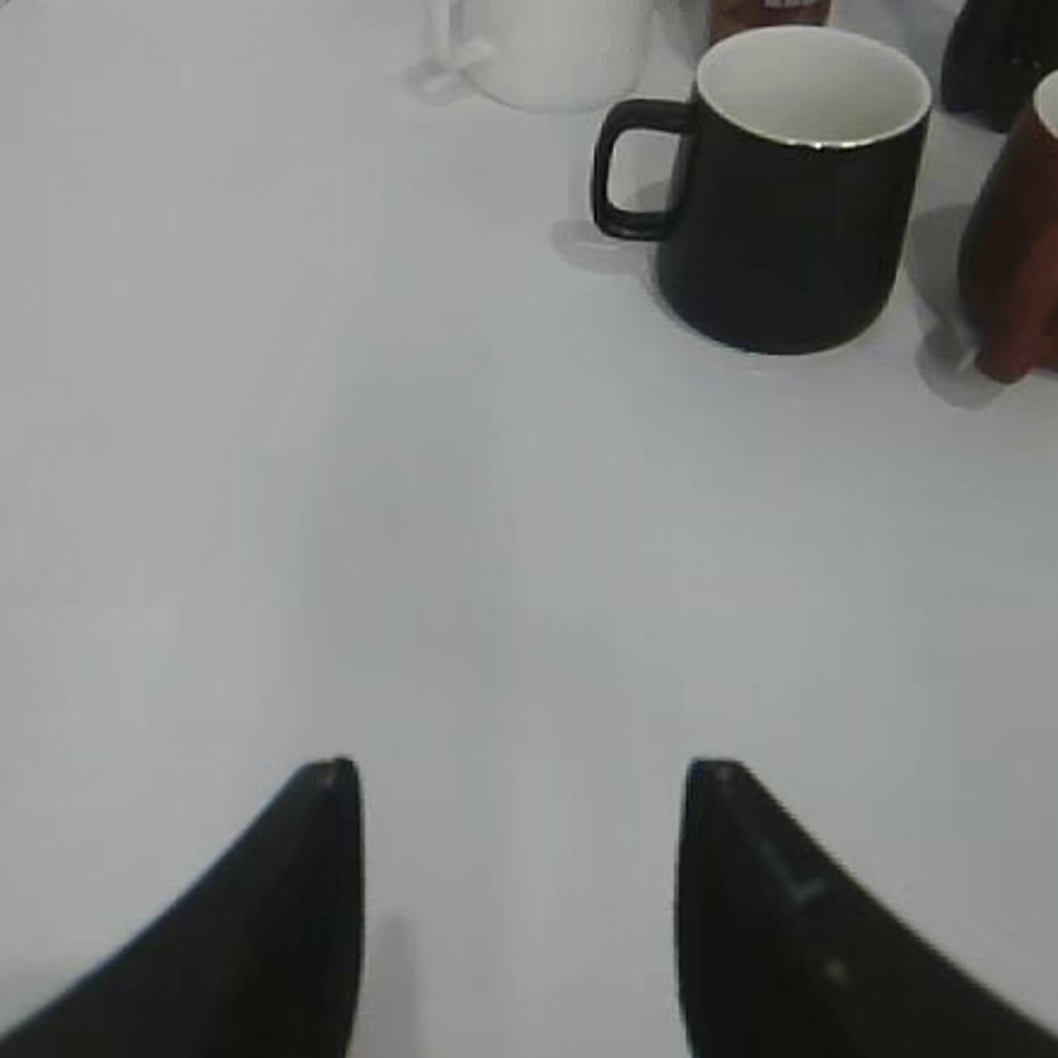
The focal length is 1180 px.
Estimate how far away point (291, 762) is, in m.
0.323
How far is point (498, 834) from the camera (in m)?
0.308
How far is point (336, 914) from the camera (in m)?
0.105
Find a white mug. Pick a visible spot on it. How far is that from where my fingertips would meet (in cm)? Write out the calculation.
Where the fingertips would meet: at (517, 878), depth ≈ 12.0 cm
White mug: at (547, 49), depth ≈ 53.5 cm
Forward = object depth − fingertip depth = 53.5 − 12.0 = 41.5 cm
Right of the fingertips ≈ 2.3 cm
Down from the fingertips ≈ -25.0 cm
Distance = √(forward² + right² + down²) = √(41.5² + 2.3² + (-25.0)²) = 48.5 cm
